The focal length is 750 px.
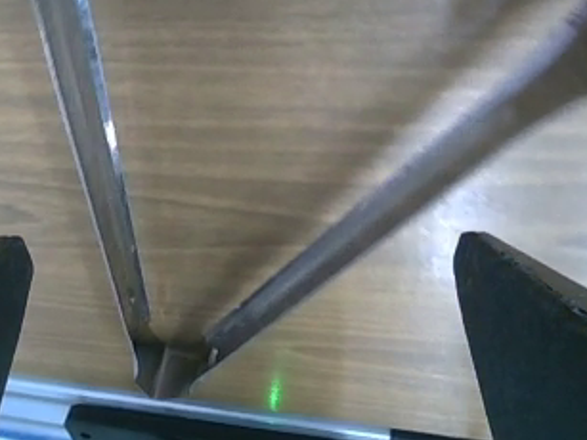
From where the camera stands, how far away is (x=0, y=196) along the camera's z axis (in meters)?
0.253

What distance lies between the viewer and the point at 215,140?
0.215 meters

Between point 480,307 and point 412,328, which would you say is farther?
point 412,328

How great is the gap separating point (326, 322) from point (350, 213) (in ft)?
0.207

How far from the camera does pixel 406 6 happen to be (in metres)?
0.171

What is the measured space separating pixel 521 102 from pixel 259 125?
6.9cm

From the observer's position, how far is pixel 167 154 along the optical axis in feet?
0.731

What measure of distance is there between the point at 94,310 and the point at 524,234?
17.1cm

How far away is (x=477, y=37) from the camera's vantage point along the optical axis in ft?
0.574

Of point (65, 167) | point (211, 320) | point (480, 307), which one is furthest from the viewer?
point (211, 320)

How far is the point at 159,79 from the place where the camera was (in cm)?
20.1

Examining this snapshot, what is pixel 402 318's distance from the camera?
26.8 cm

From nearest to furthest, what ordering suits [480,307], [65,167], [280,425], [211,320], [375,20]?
[480,307] < [375,20] < [65,167] < [211,320] < [280,425]

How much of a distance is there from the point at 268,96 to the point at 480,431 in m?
0.192

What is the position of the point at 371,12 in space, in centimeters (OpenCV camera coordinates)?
(1.8, -4.9, 17.4)

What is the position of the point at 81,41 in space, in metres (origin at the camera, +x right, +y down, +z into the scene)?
(-0.057, -0.048, 0.195)

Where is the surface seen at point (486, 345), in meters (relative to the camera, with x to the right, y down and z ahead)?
(0.034, 0.022, 0.136)

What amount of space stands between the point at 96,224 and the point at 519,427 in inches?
6.82

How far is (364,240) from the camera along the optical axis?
0.783 feet

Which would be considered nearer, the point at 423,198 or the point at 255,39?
the point at 255,39

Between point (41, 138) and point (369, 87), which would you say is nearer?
point (369, 87)

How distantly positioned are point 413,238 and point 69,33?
0.118 metres

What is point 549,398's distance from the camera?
109 mm
